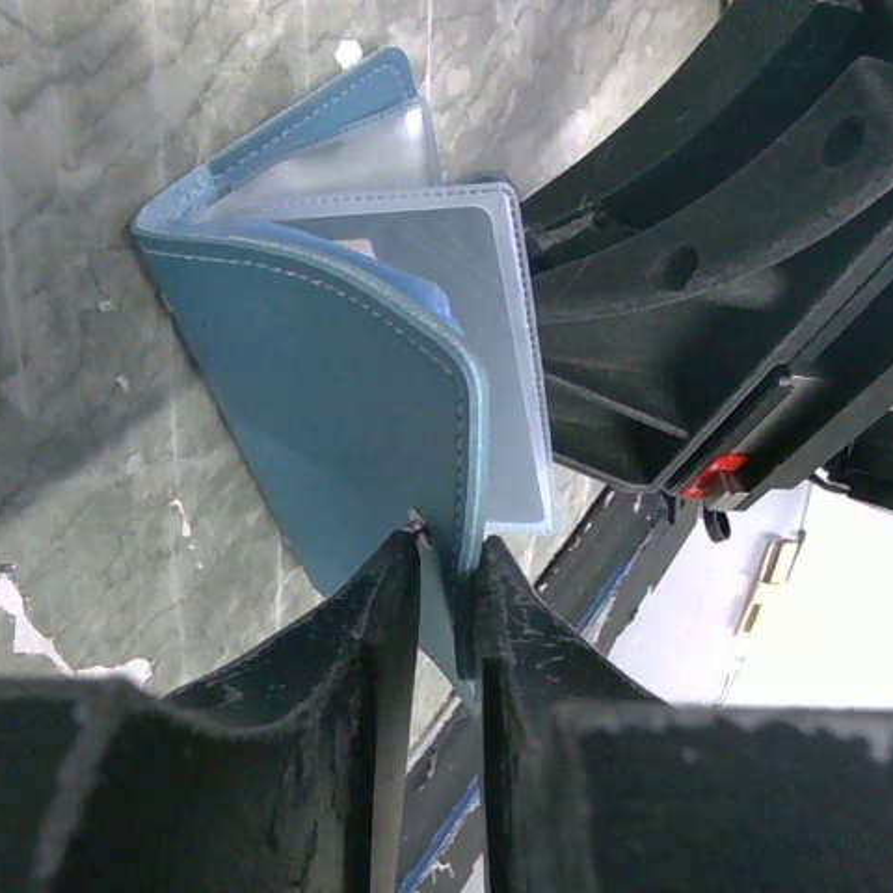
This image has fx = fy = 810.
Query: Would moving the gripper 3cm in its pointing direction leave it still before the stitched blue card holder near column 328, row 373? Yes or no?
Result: no
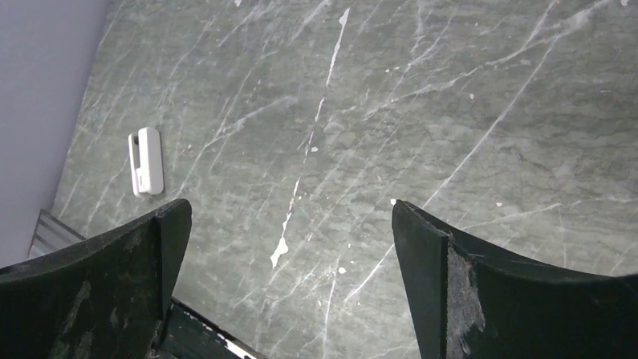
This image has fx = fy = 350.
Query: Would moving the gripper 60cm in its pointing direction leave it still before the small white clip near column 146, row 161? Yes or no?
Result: no
